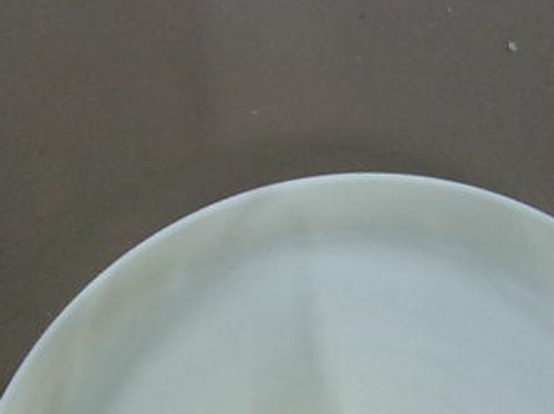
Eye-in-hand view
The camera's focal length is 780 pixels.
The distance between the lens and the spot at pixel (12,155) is 194 mm.
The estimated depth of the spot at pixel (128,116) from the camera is 197 mm.
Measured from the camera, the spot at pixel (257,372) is 192 mm away.
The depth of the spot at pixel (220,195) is 198 mm.
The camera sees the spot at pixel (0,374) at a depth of 189 mm.
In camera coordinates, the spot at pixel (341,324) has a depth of 194 mm.
